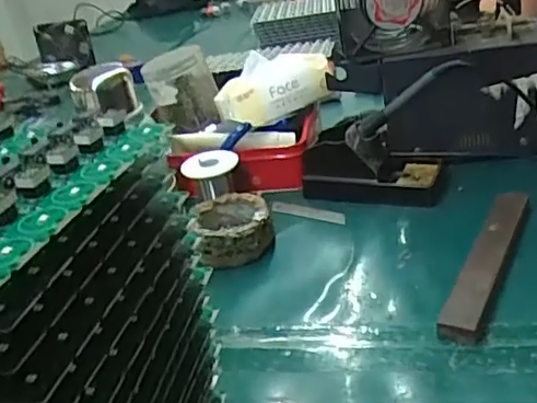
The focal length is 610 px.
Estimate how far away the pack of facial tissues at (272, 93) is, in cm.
78.6
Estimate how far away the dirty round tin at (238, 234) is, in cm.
62.9
